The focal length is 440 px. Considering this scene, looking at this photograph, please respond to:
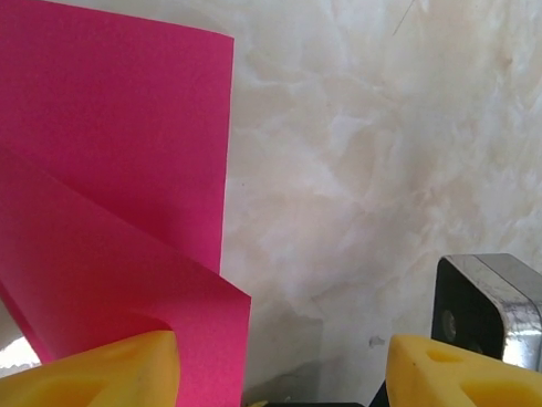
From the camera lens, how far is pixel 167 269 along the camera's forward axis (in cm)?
8.9

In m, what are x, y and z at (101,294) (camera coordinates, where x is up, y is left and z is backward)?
(-0.018, 0.034, -0.088)

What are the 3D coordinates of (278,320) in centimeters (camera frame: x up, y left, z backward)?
(-4.1, -0.3, -15.4)

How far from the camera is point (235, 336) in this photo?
0.332ft

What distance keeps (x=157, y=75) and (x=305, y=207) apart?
69 millimetres

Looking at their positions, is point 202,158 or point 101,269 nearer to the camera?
point 101,269

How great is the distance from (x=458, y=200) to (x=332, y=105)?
110mm

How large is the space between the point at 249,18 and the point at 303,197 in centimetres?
5.9

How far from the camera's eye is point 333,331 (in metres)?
0.177

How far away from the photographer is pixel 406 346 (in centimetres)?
8.3

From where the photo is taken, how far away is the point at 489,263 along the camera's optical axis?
0.391ft

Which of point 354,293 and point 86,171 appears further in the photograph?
point 354,293

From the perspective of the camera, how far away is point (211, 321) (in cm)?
9.7

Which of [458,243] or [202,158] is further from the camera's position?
[458,243]

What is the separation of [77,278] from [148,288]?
0.014 metres

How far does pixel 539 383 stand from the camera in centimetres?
6.9

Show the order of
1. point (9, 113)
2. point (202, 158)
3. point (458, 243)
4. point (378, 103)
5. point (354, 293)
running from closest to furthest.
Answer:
1. point (9, 113)
2. point (202, 158)
3. point (378, 103)
4. point (354, 293)
5. point (458, 243)

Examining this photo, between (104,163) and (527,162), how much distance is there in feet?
0.847

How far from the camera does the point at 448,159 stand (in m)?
0.202

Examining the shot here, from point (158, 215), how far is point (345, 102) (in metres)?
0.075

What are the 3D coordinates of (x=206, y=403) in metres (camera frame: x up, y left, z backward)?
(-0.048, 0.016, -0.106)

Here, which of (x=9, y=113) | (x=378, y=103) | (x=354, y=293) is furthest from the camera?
(x=354, y=293)

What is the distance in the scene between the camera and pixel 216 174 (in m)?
0.117
